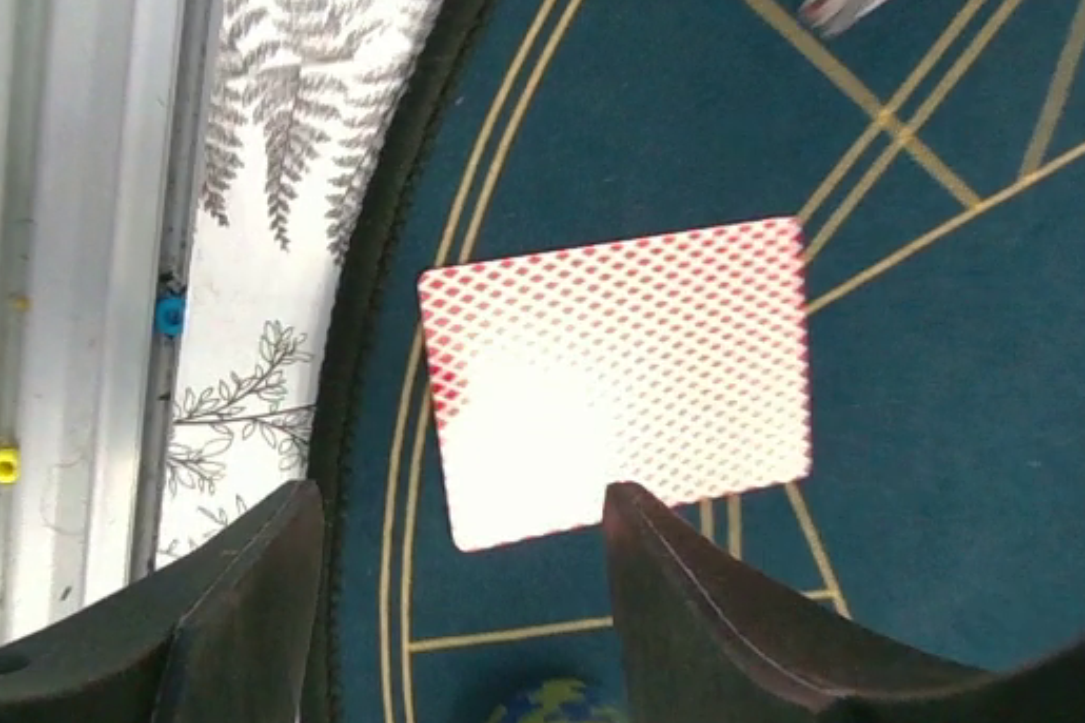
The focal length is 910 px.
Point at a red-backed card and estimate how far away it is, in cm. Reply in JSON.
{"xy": [616, 350], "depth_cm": 20.1}
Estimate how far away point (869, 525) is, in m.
0.226
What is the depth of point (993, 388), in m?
0.227
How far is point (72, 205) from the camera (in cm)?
19.2
